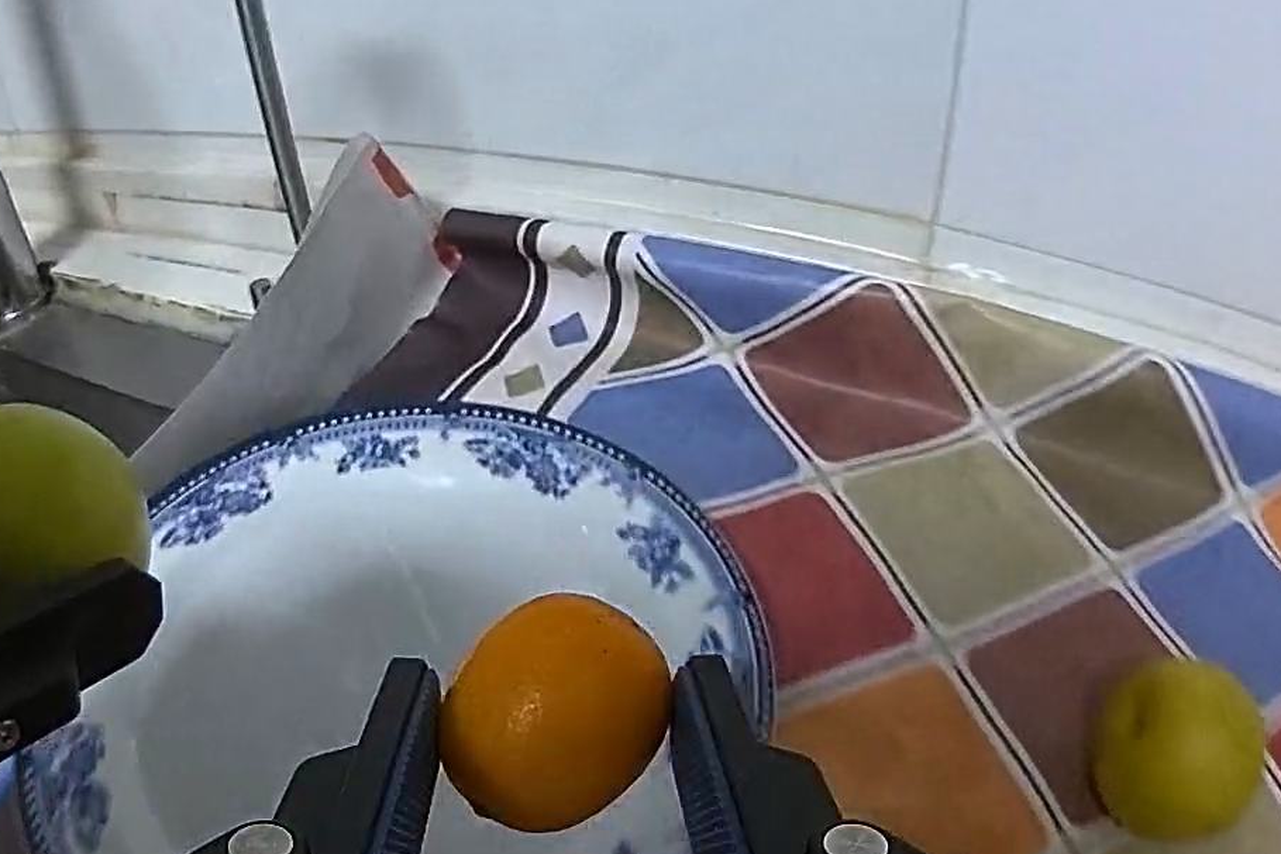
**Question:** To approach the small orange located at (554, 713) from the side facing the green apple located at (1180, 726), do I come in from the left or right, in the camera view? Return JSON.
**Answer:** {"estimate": "right"}

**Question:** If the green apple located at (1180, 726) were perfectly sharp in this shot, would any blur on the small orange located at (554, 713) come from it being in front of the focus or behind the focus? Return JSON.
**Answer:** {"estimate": "in front of the focus"}

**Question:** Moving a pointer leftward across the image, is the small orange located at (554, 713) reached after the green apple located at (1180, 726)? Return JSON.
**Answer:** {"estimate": "yes"}

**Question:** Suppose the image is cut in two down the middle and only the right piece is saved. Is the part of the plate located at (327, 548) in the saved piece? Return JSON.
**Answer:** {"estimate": "no"}

